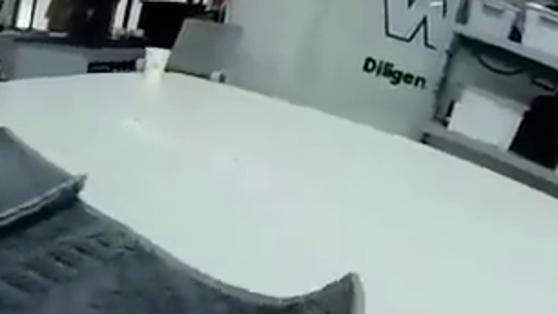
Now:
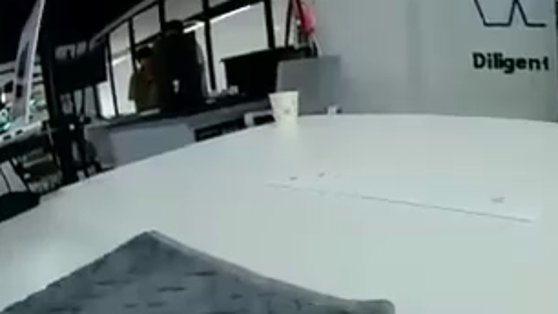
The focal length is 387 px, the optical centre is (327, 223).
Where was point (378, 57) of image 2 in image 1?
[277, 37]
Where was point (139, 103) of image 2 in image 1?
[52, 22]
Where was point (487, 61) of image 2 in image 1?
[377, 67]
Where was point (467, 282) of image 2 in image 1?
[154, 188]
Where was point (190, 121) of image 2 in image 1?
[89, 53]
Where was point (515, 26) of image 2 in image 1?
[414, 43]
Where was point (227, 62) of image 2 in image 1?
[144, 5]
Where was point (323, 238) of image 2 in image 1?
[100, 152]
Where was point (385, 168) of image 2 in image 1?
[183, 124]
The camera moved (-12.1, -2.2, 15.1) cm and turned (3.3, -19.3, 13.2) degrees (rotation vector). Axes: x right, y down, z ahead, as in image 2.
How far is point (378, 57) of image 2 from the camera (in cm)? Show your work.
In image 1: (277, 37)
Lens distortion: too large to triangulate
Depth by eye ≈ 249.7 cm
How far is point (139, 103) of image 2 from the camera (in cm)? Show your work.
In image 1: (52, 22)
Lens distortion: too large to triangulate
Depth by eye ≈ 326.3 cm
